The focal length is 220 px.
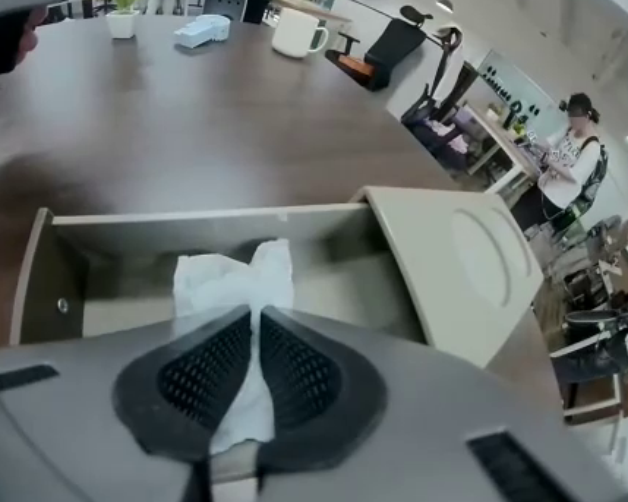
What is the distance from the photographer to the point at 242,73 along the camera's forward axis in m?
0.255

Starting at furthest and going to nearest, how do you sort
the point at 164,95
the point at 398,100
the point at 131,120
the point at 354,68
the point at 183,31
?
the point at 398,100 > the point at 354,68 > the point at 183,31 > the point at 164,95 > the point at 131,120

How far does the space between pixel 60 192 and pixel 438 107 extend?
78.45 inches

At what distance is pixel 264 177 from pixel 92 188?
14.8 centimetres

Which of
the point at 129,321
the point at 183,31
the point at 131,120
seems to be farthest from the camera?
the point at 183,31

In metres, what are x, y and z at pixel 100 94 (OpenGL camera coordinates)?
(-0.238, 0.170, -0.132)

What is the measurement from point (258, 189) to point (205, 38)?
36.7cm

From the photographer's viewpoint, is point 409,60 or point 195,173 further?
point 409,60

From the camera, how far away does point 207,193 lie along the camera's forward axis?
157mm

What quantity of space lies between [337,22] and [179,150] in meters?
3.022

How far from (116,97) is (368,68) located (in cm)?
203.3

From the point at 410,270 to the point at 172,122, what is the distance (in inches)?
9.43

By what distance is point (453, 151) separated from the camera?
1.443 meters

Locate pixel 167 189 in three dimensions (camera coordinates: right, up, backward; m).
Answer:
(-0.113, 0.044, -0.141)

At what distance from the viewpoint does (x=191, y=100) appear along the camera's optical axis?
188 mm

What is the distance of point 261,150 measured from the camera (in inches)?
7.94

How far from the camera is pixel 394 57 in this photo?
4.789 ft

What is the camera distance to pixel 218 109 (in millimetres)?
200

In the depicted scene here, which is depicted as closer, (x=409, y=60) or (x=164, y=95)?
(x=164, y=95)

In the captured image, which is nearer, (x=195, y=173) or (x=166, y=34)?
(x=195, y=173)

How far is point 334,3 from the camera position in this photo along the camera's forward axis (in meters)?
1.652

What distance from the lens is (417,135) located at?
1.442 m

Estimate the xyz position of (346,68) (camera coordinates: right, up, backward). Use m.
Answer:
(0.360, 1.516, -1.500)
